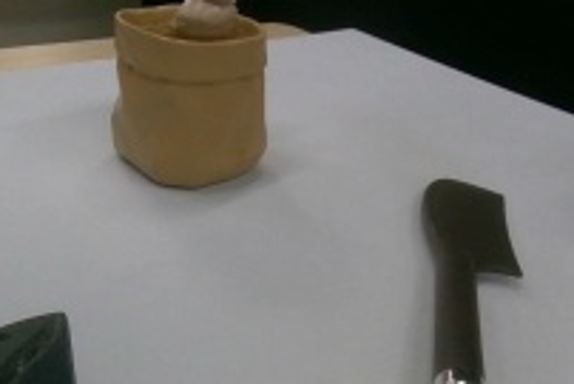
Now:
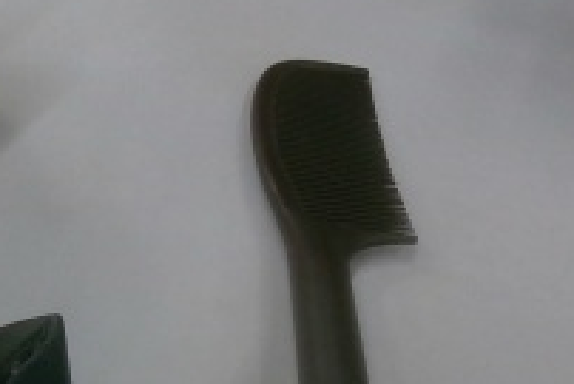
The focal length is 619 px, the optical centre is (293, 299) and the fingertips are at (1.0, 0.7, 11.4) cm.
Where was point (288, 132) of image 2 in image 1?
[446, 208]
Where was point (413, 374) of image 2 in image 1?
[509, 339]
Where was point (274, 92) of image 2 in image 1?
[439, 189]
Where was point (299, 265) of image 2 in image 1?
[442, 271]
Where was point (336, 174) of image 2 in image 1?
[474, 233]
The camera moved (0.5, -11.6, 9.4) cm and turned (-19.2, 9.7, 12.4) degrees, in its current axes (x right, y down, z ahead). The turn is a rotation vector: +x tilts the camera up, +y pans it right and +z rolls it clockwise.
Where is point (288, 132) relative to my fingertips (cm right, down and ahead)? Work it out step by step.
In image 1: (446, 208)
Lens distortion: small
Corrected for the turn = (446, 208) rotated by (19.2, -9.7, -12.4) degrees = (301, -41)
Shift in y = -41 − 132 = -173 px
Pixels from centre = -41 − 299 = -340 px
Depth = (focal length × move down − pixels from centre × move ahead) ÷ shift = (619 × (-11.6) − (-340) × 9.4) ÷ (-173) = (-7180.4 − (-3196)) ÷ (-173) = -3984.4 ÷ (-173) = 23.0 cm
Right of the camera = (x − centre x) × depth ÷ focal length = (288 − 293) × 23.0 ÷ 619 = -0.2 cm
Down from the camera = (y − centre y) × depth ÷ focal length = (132 − 299) × 23.0 ÷ 619 = -6.2 cm
Offset = (right, down, depth) − fingertips = (-0.2, -6.2, 23.0) − (1.0, 0.7, 11.4) = (-1.2, -6.9, 11.6) cm
Is that point where the fingertips would close? no
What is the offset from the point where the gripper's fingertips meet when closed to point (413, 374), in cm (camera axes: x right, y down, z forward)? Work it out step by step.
In image 1: (509, 339)
Lens distortion: small
Corrected for the turn = (509, 339) rotated by (19.2, -9.7, -12.4) degrees = (385, 94)
Shift in y = 94 − 374 = -280 px
Pixels from centre = 94 − 299 = -205 px
Depth = (focal length × move down − pixels from centre × move ahead) ÷ shift = (619 × (-11.6) − (-205) × 9.4) ÷ (-280) = (-7180.4 − (-1927)) ÷ (-280) = -5253.4 ÷ (-280) = 18.8 cm
Right of the camera = (x − centre x) × depth ÷ focal length = (413 − 293) × 18.8 ÷ 619 = 3.6 cm
Down from the camera = (y − centre y) × depth ÷ focal length = (374 − 299) × 18.8 ÷ 619 = 2.3 cm
Offset = (right, down, depth) − fingertips = (3.6, 2.3, 18.8) − (1.0, 0.7, 11.4) = (2.6, 1.6, 7.4) cm
Is that point where the fingertips would close? no
